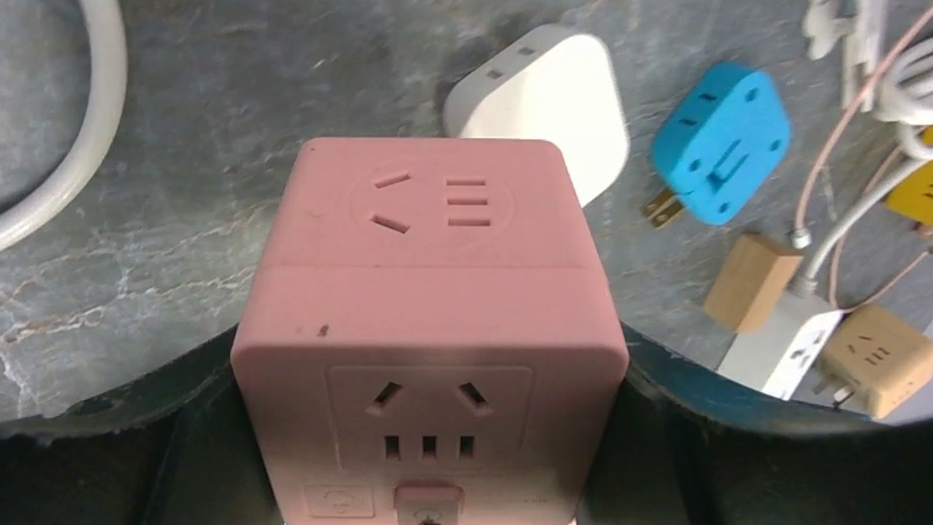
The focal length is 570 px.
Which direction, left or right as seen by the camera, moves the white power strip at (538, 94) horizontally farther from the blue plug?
Left.
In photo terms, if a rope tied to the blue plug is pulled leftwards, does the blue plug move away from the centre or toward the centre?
Toward the centre.
